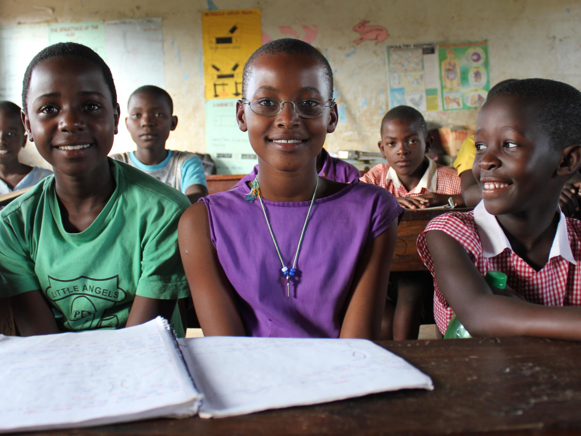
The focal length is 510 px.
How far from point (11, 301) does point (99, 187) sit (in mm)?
315

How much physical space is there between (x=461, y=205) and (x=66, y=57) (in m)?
1.72

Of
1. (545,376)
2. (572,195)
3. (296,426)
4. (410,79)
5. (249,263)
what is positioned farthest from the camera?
(410,79)

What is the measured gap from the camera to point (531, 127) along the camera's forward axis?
1069mm

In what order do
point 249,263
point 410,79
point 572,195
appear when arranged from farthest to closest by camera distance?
1. point 410,79
2. point 572,195
3. point 249,263

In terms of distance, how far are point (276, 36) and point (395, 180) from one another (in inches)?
91.5

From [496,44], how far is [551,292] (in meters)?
3.87

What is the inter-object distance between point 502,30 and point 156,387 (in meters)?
4.68

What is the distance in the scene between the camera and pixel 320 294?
106cm

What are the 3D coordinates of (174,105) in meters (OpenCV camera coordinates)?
(-1.04, -1.02, 4.65)

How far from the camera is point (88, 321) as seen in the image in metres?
1.16

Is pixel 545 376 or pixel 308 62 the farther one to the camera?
pixel 308 62

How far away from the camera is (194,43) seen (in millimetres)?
4567

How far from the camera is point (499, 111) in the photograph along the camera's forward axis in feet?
3.58

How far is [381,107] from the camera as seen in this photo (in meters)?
4.48

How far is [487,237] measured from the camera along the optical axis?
1108 millimetres

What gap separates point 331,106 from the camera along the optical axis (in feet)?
3.81

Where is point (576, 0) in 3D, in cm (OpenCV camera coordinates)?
(245, -186, 428)

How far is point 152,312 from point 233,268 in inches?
8.7

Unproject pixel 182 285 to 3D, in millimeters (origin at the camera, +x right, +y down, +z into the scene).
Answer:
(-241, 150, 1163)

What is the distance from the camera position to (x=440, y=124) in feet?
14.5

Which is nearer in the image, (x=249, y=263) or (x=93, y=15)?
(x=249, y=263)

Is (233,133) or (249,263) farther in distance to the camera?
(233,133)
